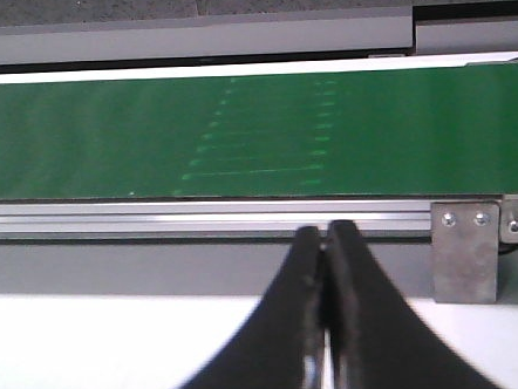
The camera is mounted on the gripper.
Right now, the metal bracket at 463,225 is 185mm from the gripper tips.
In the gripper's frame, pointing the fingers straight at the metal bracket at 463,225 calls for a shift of 69mm to the right and 84mm down.
